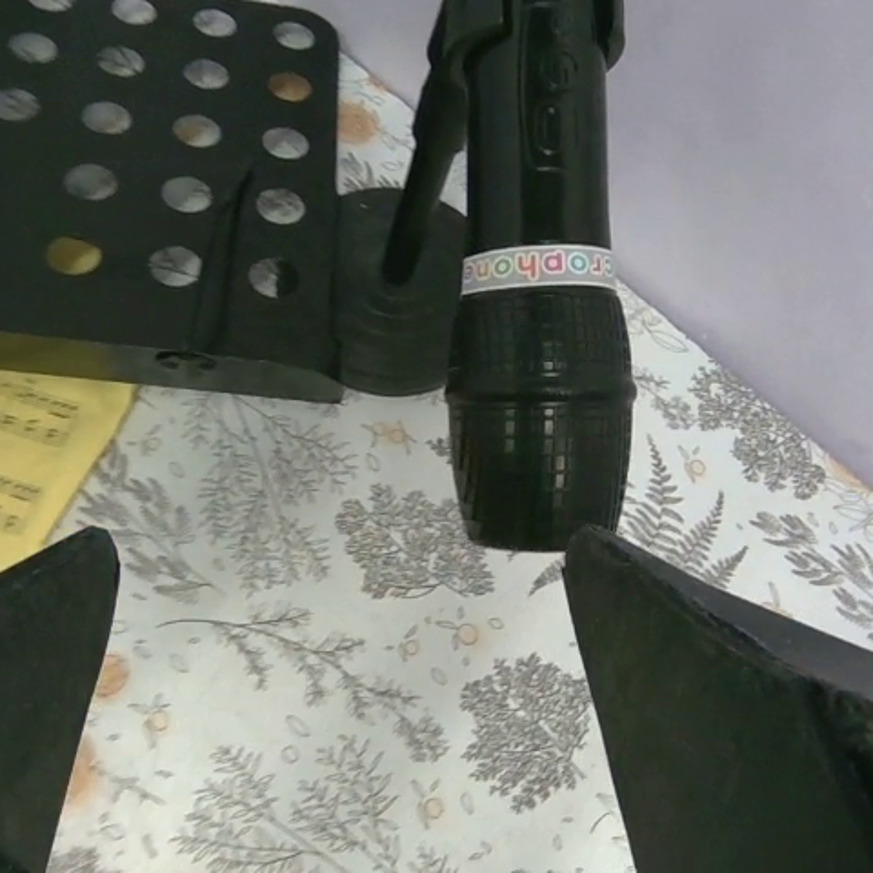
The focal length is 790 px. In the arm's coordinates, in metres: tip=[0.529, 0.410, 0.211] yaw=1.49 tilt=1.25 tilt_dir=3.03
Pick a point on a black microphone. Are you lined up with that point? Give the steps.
Black microphone: at (542, 390)
Going straight down, the gripper lands at: (297, 658)
Gap right in the image ≈ 0.045 m
Gap up in the image ≈ 0.037 m
Image right, in the arm's axes = (cos(yaw), sin(yaw)) = (cos(1.49), sin(1.49)) = (0.081, 0.997)
Image up, in the arm's axes = (-sin(yaw), cos(yaw)) = (-0.997, 0.081)
Move = gap right × image right + gap up × image up = 0.045 × (0.081, 0.997) + 0.037 × (-0.997, 0.081) = (-0.033, 0.048) m
Goal = tip + move = (0.529, 0.410) + (-0.033, 0.048) = (0.496, 0.458) m
Length of the move = √((-0.033)² + 0.048²) = 0.058 m
Lined up (within 0.02 m)? 0.058 ≥ 0.02, so no
